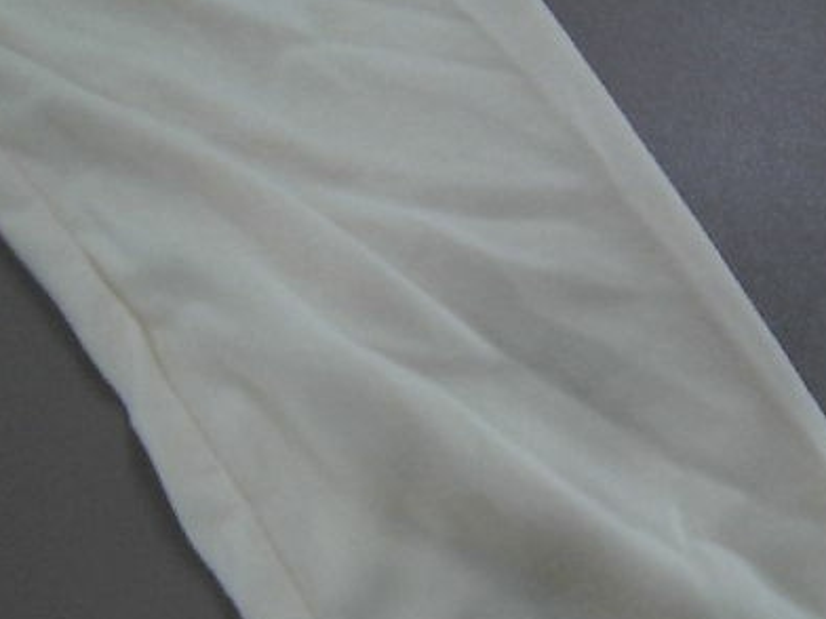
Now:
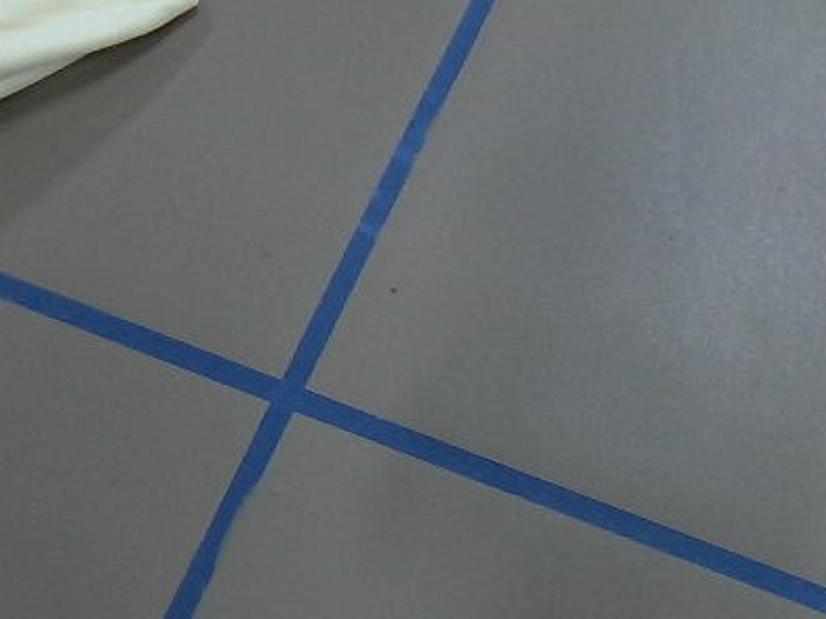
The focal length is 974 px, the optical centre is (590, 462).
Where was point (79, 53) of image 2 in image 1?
out of view
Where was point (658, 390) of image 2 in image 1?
out of view
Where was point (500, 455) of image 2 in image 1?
out of view
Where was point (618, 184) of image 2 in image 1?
out of view
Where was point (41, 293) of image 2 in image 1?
out of view
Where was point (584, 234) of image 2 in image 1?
out of view
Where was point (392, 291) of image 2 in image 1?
out of view
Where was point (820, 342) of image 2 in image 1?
out of view
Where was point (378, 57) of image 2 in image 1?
out of view
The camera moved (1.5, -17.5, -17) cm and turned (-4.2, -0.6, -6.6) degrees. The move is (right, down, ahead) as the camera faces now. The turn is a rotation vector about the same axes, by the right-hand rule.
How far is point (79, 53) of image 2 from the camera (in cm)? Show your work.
Same point in image 1: out of view, so can't triangulate
Depth ≈ 40.9 cm
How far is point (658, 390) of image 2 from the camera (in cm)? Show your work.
Same point in image 1: out of view, so can't triangulate
Depth ≈ 39.9 cm
